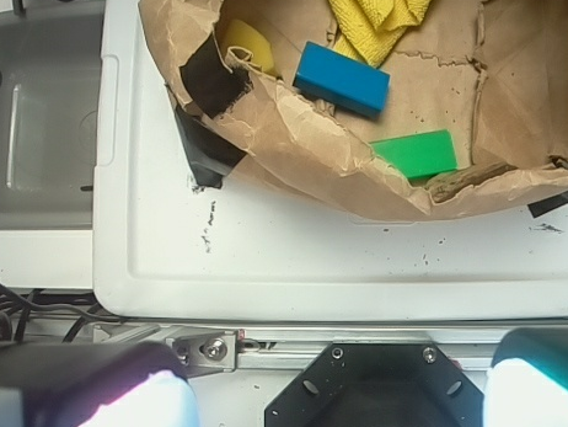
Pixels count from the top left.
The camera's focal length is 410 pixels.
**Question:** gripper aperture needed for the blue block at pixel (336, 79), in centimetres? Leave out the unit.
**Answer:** 3.1

